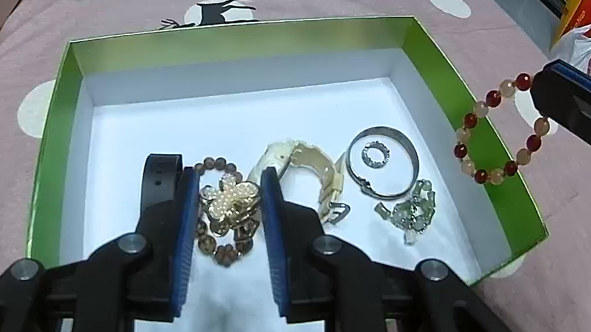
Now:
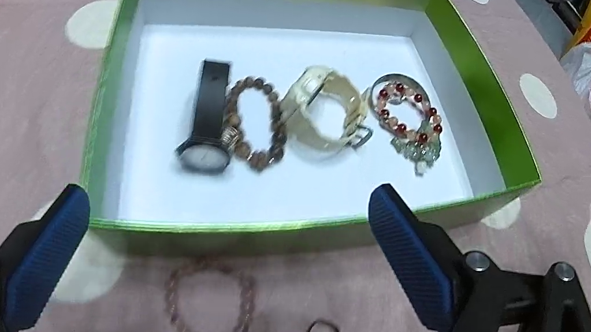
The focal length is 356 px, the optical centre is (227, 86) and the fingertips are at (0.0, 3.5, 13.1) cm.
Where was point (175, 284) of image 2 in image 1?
out of view
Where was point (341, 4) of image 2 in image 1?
[309, 54]
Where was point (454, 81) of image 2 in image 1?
[441, 123]
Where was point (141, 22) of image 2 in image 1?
[89, 105]
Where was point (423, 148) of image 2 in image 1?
[413, 212]
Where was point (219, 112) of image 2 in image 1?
[172, 210]
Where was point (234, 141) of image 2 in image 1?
[196, 234]
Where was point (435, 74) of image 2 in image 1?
[419, 116]
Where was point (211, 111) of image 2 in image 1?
[159, 214]
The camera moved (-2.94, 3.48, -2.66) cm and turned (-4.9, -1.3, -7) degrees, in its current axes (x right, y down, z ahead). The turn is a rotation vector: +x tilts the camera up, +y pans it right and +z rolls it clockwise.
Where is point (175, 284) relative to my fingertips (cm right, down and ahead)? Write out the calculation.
Match in image 1: out of view, so can't triangulate
Depth ~ 18.4 cm
Right of the camera ~ -3.1 cm
Down from the camera ~ 11.7 cm
From the fingertips = (right, down, depth) - fingertips = (-3.1, 11.7, 18.4) - (0.0, 3.5, 13.1) = (-3.1, 8.2, 5.3) cm
Is that point where the fingertips would close? no
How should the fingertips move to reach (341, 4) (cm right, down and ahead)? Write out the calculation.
Match in image 1: (309, 54)
Lens distortion: too large to triangulate
Depth ~ 30.1 cm
Right of the camera ~ 10.2 cm
Down from the camera ~ -7.3 cm
From the fingertips = (right, down, depth) - fingertips = (10.2, -7.3, 30.1) - (0.0, 3.5, 13.1) = (10.2, -10.8, 17.0) cm
Is that point where the fingertips would close? no
